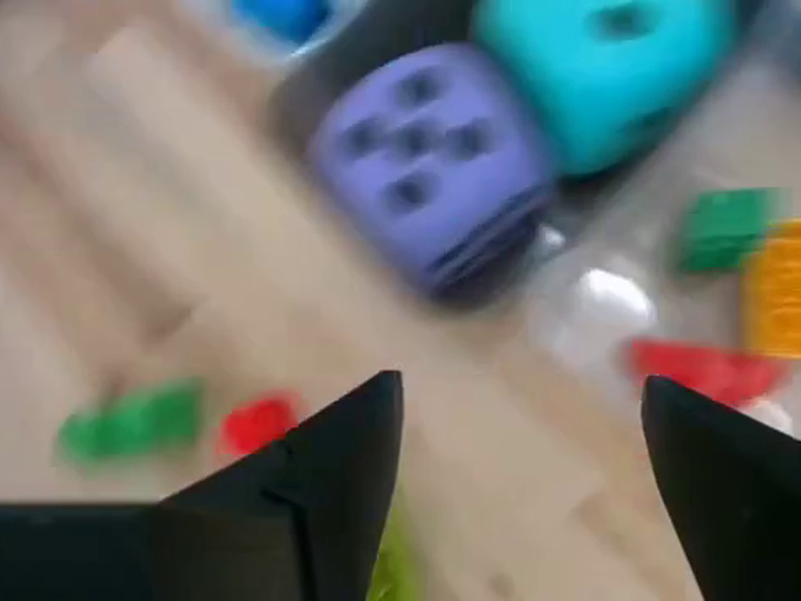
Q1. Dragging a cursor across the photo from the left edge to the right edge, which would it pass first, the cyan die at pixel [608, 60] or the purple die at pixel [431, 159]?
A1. The purple die

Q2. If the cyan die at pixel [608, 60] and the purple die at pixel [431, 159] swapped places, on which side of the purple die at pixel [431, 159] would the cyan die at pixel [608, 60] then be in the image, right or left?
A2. Left

